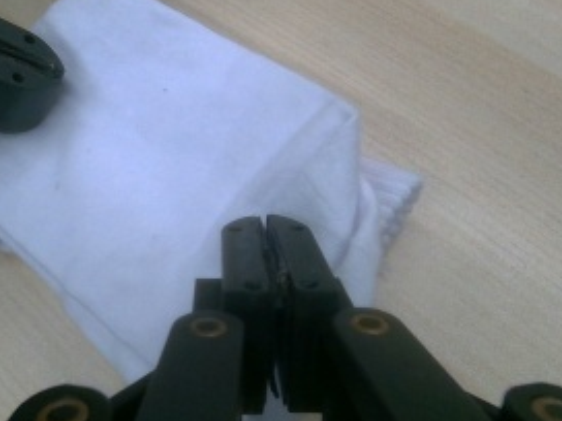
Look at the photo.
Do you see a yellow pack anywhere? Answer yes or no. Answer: No
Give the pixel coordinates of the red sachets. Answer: Not in frame
Let me know the depth of the spot at x=220, y=271. No need to be exact. Answer: 4 inches
Need depth of the spot at x=472, y=368 from the camera. No need to be exact. Answer: 5 inches
